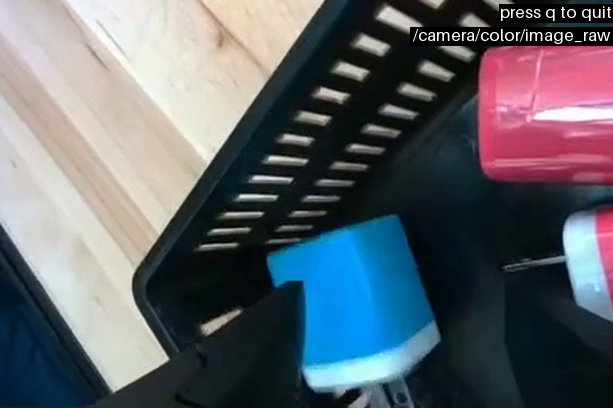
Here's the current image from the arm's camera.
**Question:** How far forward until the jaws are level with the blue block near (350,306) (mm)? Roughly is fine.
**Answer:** 19 mm more.

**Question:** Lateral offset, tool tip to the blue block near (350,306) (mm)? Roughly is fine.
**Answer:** Around 15 mm left.

